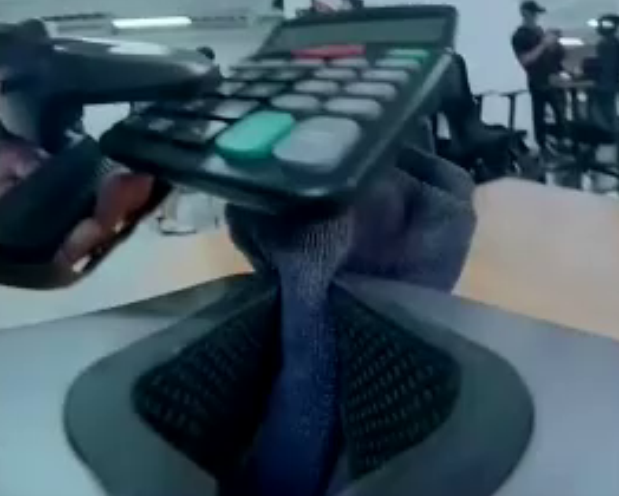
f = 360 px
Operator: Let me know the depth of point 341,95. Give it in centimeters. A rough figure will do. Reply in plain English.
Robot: Looking through the camera, point 341,95 is about 11 centimeters away.
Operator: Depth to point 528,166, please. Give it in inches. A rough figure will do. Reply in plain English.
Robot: The depth of point 528,166 is 111 inches.
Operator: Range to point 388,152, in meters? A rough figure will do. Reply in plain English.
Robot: The distance between the lens and point 388,152 is 0.10 meters.
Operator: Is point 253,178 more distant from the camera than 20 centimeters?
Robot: no
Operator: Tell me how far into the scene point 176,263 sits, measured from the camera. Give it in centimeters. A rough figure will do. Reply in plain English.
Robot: The estimated depth of point 176,263 from the camera is 68 centimeters.
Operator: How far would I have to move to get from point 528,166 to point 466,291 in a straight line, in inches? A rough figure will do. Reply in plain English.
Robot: Point 528,166 and point 466,291 are 116 inches apart.
